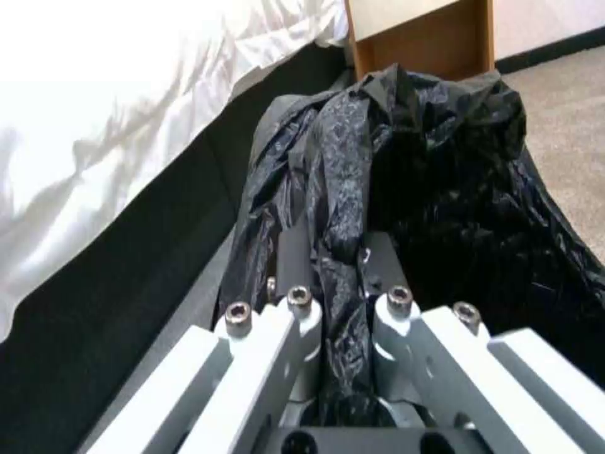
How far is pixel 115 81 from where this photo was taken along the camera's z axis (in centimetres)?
27.6

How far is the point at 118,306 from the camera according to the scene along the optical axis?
1.060ft

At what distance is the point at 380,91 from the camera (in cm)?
14.7

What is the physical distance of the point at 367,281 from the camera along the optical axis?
3.98 inches

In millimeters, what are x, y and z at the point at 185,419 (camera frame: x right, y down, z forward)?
(-26, 32, 68)

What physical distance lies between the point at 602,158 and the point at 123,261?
890 mm

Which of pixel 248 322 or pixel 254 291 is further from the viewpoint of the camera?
pixel 254 291

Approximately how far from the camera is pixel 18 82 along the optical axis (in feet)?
0.70

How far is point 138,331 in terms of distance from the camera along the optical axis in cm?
34.2

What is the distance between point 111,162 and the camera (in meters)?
0.28

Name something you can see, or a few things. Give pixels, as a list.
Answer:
- trash bin (441,189)

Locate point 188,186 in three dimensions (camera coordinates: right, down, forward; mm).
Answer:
(-159, -41, 432)

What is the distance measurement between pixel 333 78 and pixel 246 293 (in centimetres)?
104.9

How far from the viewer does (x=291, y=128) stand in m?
0.17

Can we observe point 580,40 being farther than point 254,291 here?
Yes

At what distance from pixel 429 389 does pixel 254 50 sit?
529 millimetres

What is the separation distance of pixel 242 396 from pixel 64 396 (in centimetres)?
29.8

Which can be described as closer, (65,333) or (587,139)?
(65,333)
